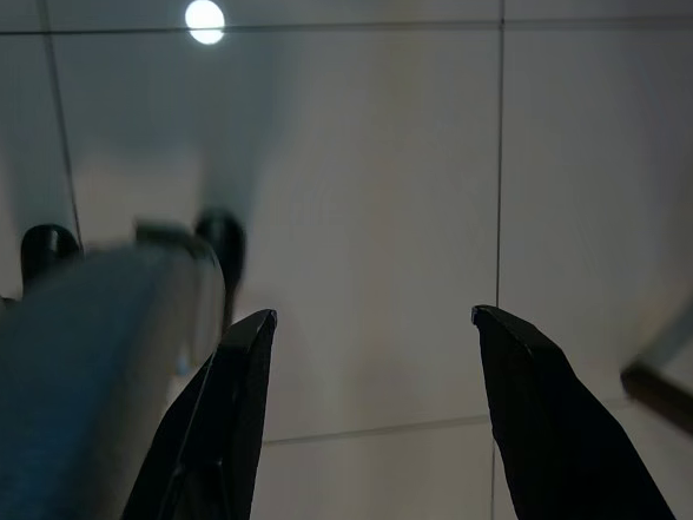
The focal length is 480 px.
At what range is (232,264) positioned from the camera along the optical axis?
24.26 inches

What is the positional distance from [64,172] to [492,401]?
0.596m

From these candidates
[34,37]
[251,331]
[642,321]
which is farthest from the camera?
[642,321]

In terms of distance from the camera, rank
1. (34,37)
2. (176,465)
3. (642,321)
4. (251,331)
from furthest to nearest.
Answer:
1. (642,321)
2. (34,37)
3. (251,331)
4. (176,465)

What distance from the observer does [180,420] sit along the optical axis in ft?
0.247

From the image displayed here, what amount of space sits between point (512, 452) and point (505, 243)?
62.6cm

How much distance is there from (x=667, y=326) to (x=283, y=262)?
63.9cm

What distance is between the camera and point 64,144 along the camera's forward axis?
1.815ft

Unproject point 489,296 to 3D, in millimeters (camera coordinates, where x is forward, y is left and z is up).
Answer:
(669, -198, -50)

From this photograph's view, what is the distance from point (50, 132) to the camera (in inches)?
21.66

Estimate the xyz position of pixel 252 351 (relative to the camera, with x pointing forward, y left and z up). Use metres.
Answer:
(0.090, 0.018, -0.017)

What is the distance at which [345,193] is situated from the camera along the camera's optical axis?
61.8 cm

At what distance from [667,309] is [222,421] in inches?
35.69

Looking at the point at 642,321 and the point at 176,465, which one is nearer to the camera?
the point at 176,465

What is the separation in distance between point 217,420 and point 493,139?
646 mm

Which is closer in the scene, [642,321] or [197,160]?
[197,160]

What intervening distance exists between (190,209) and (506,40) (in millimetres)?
468

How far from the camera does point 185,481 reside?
0.214 ft

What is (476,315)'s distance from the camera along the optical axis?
0.116m

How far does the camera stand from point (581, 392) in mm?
81

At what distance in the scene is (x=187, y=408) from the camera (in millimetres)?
77

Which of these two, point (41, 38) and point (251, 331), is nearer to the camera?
point (251, 331)

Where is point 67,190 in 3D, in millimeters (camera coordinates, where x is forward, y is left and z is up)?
(560, 331, 83)
